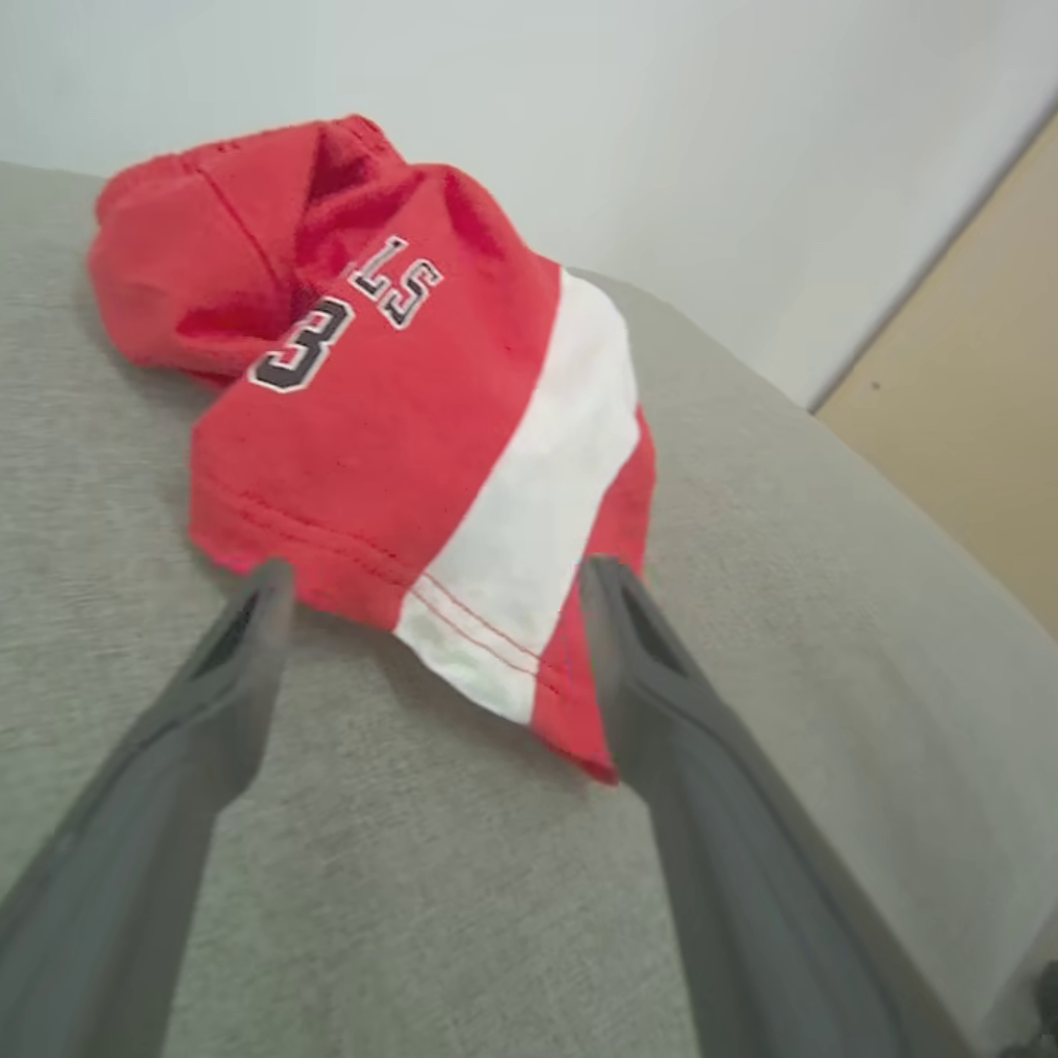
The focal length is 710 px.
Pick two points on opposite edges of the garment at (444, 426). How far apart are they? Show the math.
Real size ≈ 18.6 cm
Opposite edges: (99, 231), (643, 539)
Apparent size = √((643 − 99)² + (539 − 231)²) = 625 px
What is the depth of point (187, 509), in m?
0.191
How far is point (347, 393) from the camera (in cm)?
17.6
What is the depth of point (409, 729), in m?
0.179
